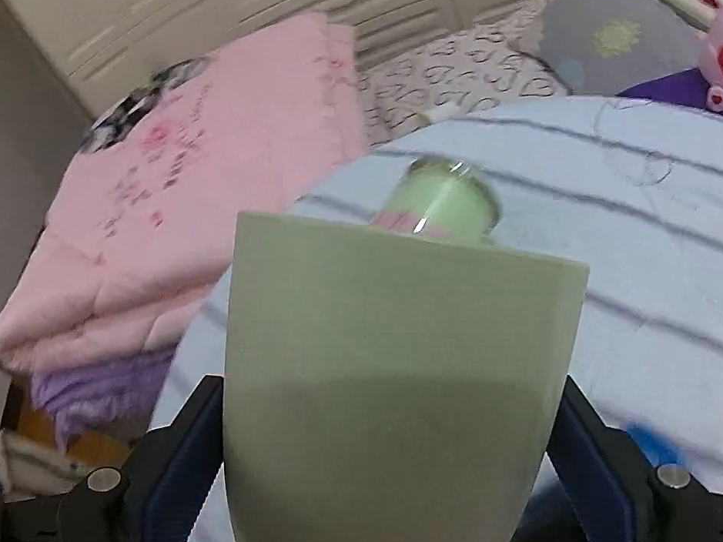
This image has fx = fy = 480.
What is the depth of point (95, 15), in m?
1.43
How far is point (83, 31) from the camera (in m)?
1.46
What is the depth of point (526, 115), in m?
0.37
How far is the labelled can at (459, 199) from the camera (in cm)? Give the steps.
Real size ≈ 6.4 cm
Edge pixels: (393, 190), (500, 206)
Apparent size = √((500 - 393)² + (206 - 190)²) = 108 px
Depth = focal length × real size / apparent size = 480 × 6.4 / 108 = 28.4 cm
